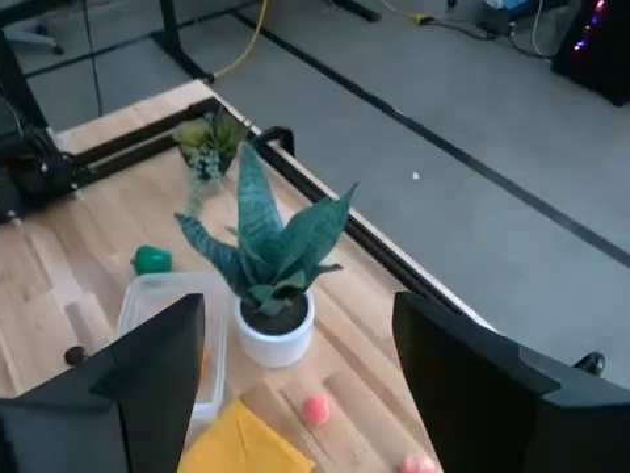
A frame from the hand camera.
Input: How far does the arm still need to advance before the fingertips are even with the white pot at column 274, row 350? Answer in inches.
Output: 12.5
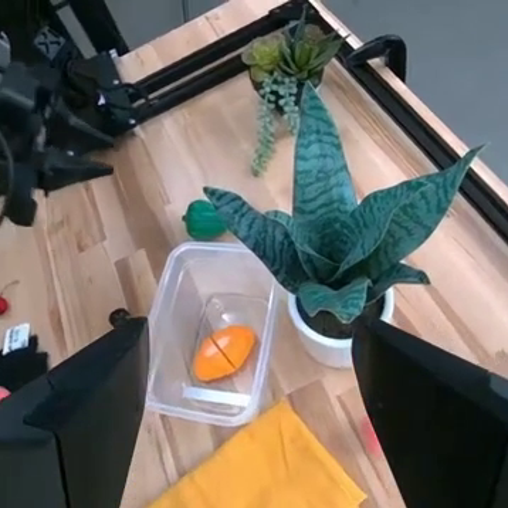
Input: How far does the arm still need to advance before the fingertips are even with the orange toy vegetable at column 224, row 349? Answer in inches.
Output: 12.5
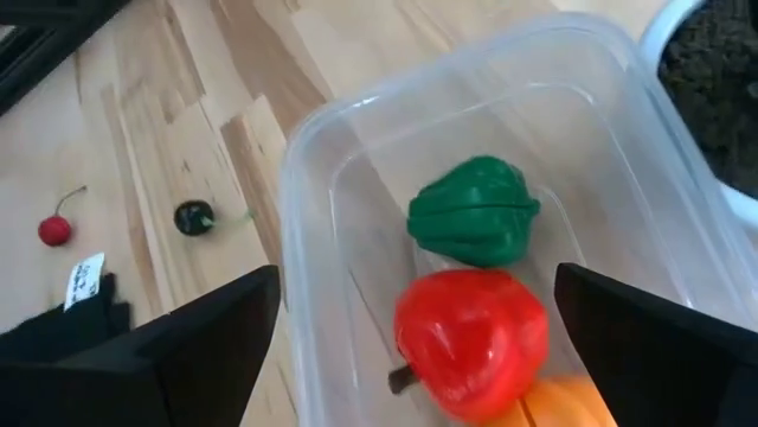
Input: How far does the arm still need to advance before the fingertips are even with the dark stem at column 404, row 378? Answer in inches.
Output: 2.1
